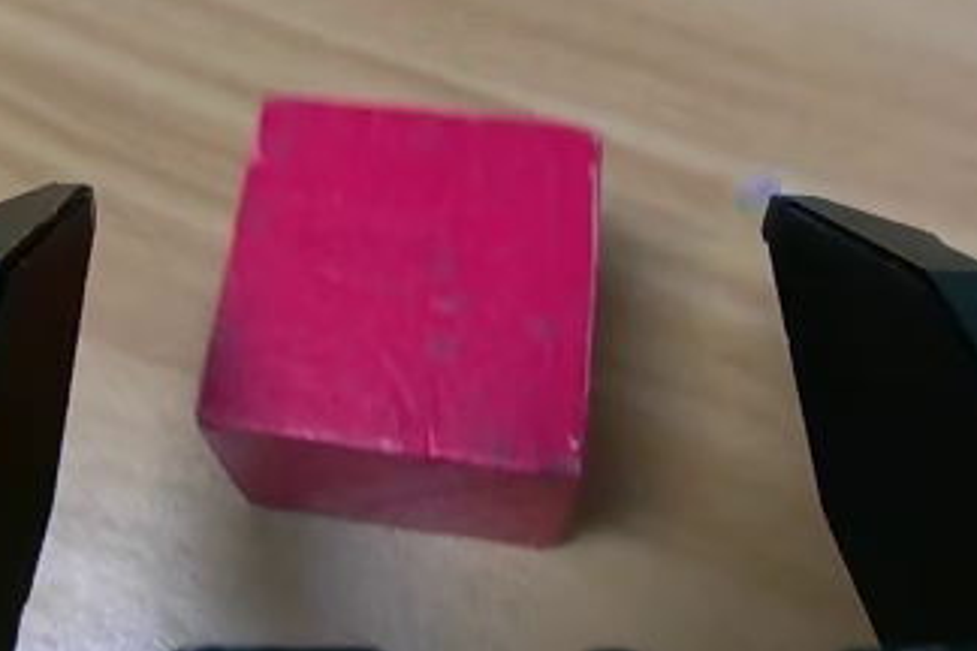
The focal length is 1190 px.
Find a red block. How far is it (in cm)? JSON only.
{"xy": [420, 317], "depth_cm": 13.1}
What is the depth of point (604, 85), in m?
0.182
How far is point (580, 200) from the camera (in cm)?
13.6
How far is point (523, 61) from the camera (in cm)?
18.6
